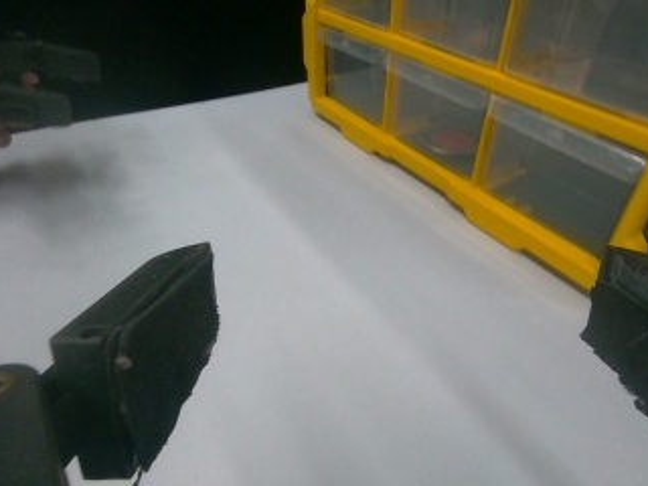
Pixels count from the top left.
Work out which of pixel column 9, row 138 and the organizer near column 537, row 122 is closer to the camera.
The organizer near column 537, row 122
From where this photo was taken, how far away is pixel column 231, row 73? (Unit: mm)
617 millimetres
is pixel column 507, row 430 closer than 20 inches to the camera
Yes
